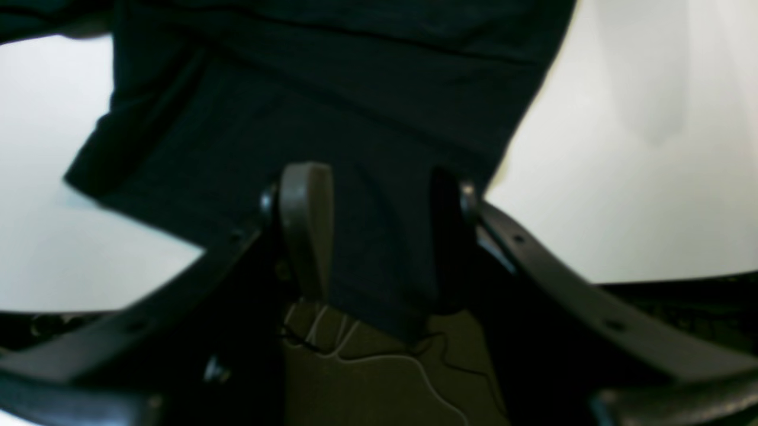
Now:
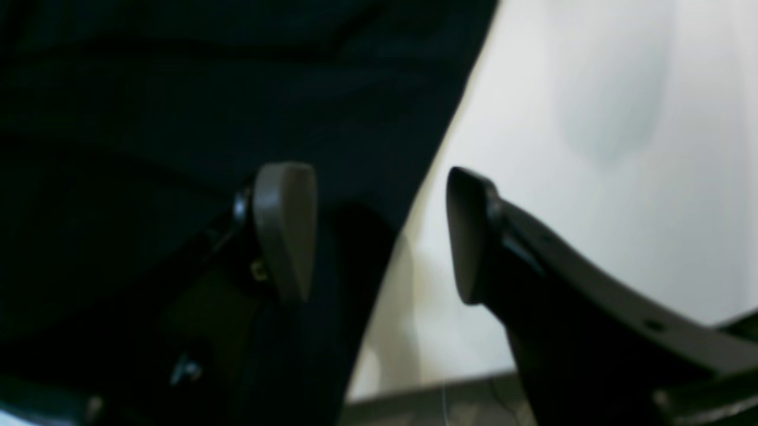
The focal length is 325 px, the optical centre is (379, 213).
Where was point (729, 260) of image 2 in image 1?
[755, 216]
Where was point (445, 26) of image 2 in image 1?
[533, 37]
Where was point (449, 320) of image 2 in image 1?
hidden
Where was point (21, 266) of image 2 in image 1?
[253, 163]
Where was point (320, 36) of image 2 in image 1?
[453, 36]
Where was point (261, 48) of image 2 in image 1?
[416, 41]
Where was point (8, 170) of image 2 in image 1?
[253, 100]
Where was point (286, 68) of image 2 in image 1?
[432, 54]
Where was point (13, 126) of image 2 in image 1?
[261, 73]
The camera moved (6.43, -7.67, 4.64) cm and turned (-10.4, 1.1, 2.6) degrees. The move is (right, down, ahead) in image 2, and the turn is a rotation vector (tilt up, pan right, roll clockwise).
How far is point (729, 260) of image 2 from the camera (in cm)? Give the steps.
Same point in image 1: (755, 216)
Lens distortion: too large to triangulate
Depth by eye ≈ 17.6 cm
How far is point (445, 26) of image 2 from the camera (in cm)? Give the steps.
Same point in image 1: (533, 37)
Lens distortion: small
Without the rotation = (533, 37) rotated by (10.4, -1.1, -2.6) degrees = (534, -54)
Parallax in x = 534 - 445 = 89 px
Pixels from centre = 534 - 379 = 155 px
Depth = (focal length × move right - pixels from centre × move ahead) / parallax = (325 × 6.43 - 155 × 4.64) / 89 = (2089.75 - 719.2) / 89 = 1370.55 / 89 = 15.4 cm
